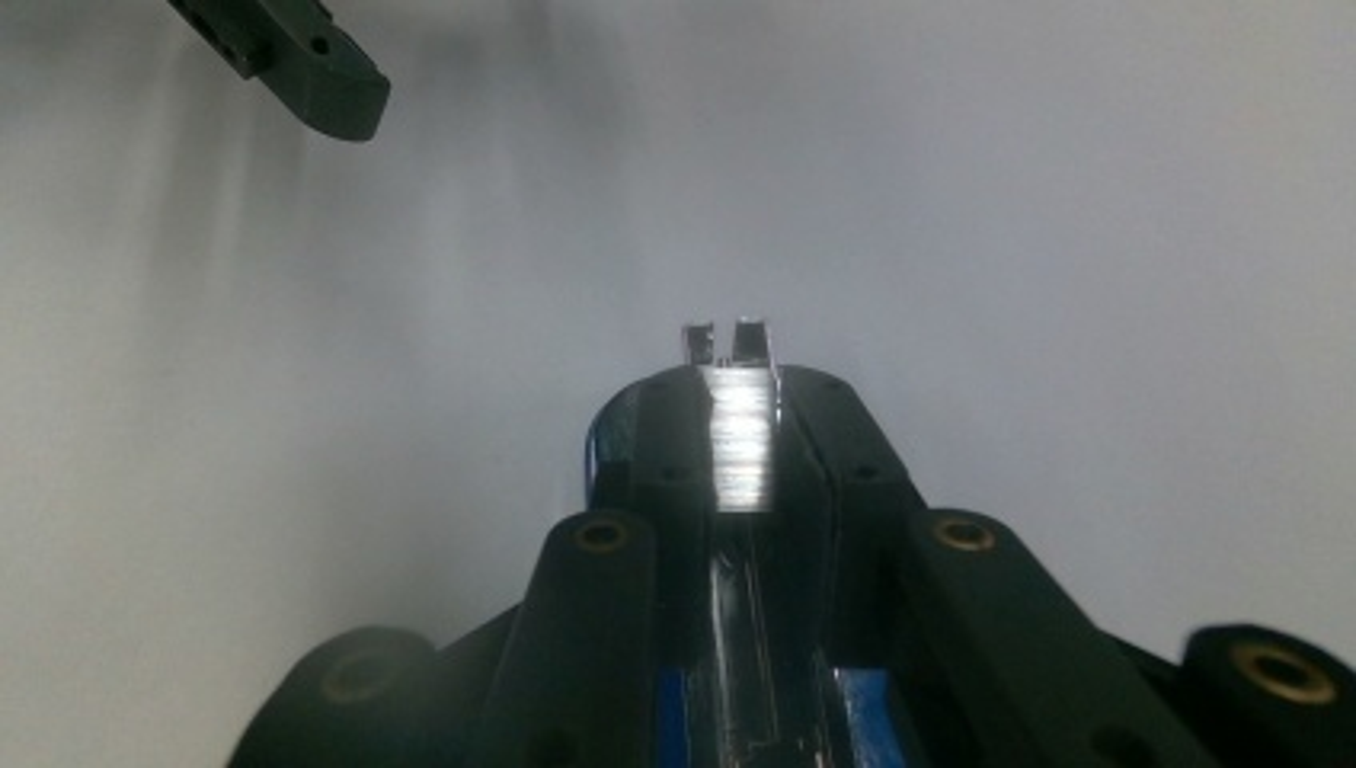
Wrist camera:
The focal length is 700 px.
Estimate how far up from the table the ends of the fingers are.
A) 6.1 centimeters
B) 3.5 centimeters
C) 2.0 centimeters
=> B
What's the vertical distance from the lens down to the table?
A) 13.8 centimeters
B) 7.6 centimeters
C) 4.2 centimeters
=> A
